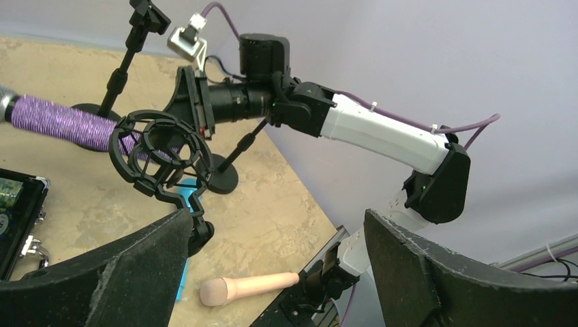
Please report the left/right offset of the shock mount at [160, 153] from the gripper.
10.6 cm left

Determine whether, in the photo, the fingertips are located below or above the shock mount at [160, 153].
below

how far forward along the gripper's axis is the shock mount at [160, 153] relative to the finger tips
9.5 cm

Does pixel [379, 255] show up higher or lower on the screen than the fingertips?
lower

